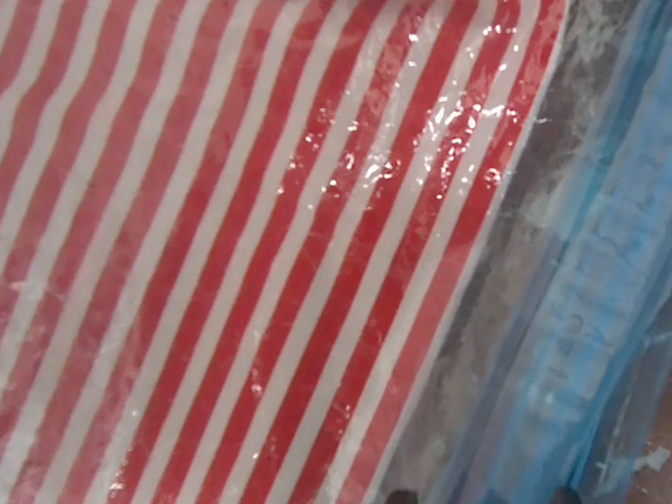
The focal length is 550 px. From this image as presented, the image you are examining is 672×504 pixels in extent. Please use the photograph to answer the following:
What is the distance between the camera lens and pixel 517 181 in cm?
10.7

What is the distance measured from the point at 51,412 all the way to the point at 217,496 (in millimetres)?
40

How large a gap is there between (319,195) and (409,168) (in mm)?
19

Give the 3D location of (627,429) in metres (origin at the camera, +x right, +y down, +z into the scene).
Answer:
(0.063, 0.036, 0.111)

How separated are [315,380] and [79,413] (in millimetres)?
52

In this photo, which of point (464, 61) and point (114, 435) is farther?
point (114, 435)

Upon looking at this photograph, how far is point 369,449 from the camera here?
11.8cm

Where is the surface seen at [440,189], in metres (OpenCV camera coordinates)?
(0.021, -0.012, 0.107)

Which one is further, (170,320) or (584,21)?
(170,320)

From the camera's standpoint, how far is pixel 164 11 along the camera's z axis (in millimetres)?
120

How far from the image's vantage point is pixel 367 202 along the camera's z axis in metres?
0.112

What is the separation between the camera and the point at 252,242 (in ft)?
0.398

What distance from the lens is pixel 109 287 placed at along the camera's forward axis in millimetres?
133

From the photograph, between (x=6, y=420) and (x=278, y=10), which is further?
(x=6, y=420)

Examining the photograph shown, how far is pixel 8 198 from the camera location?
13.5cm

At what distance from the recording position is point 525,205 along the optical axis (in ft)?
0.358
